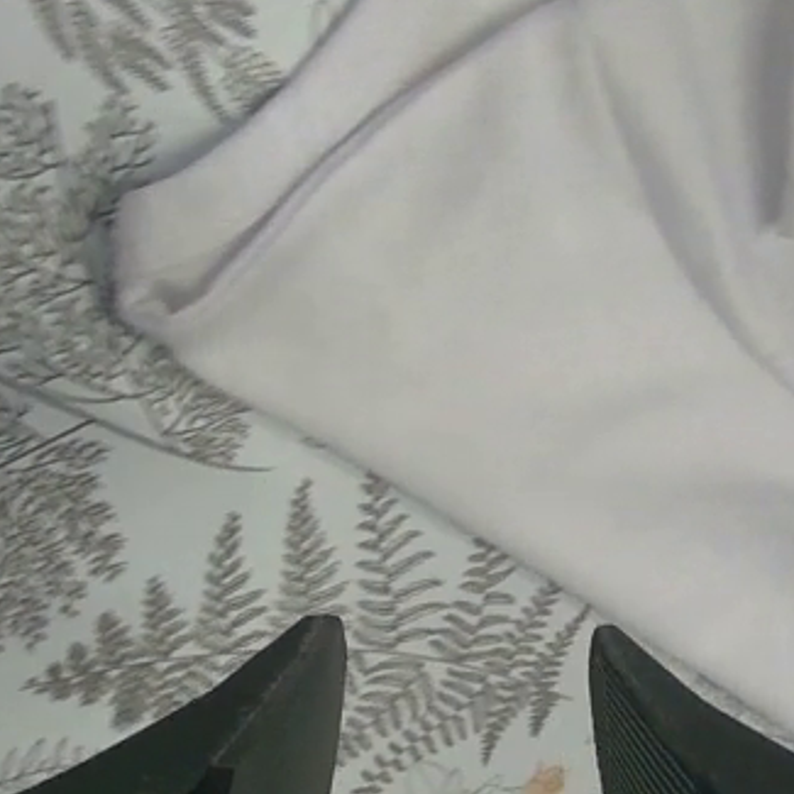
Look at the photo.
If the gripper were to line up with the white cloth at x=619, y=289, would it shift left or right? Right, no doubt.
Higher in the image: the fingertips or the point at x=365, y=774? The fingertips are higher in the image.
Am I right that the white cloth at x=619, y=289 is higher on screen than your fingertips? Yes.
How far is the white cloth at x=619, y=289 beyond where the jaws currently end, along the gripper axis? Roughly 4.7 inches.
